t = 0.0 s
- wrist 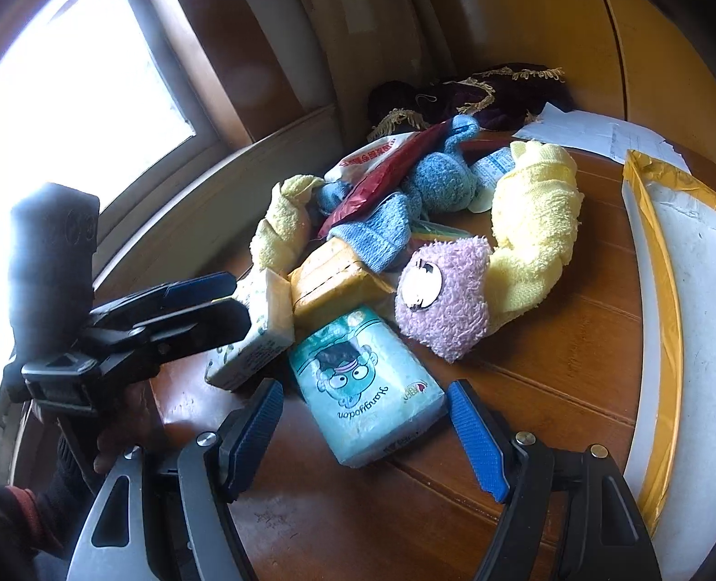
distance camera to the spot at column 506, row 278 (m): 0.126
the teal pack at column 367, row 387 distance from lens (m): 0.120
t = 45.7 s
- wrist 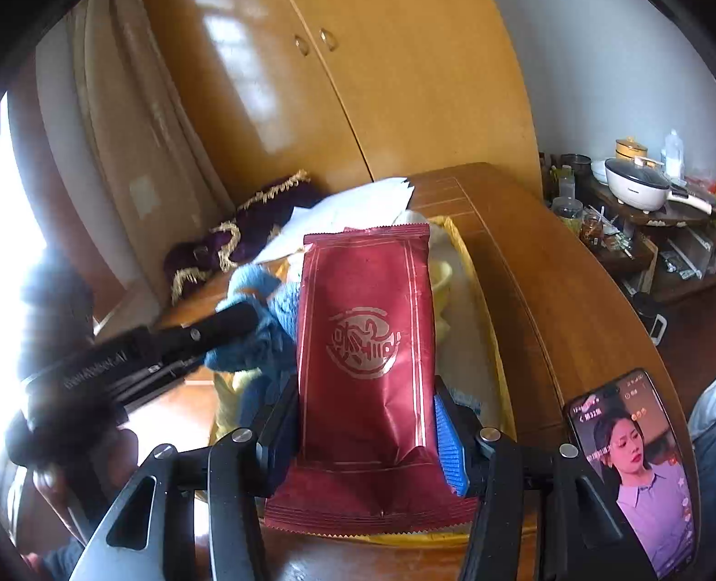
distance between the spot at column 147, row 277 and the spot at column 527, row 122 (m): 0.960
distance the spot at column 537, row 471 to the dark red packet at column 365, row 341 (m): 0.080
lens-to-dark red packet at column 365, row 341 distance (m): 0.112
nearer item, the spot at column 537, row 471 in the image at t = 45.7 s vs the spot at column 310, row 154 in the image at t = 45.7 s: spot at column 537, row 471 in the image at t = 45.7 s
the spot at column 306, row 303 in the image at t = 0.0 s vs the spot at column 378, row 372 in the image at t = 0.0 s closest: spot at column 378, row 372 in the image at t = 0.0 s
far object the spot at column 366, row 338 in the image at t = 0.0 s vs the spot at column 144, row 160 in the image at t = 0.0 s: spot at column 144, row 160 in the image at t = 0.0 s
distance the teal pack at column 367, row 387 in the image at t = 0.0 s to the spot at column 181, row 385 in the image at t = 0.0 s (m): 0.173
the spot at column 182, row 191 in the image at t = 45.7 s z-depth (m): 0.570
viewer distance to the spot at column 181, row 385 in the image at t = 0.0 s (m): 0.193
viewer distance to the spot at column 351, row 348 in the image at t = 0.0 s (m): 0.138
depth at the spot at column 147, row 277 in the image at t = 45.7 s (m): 0.515
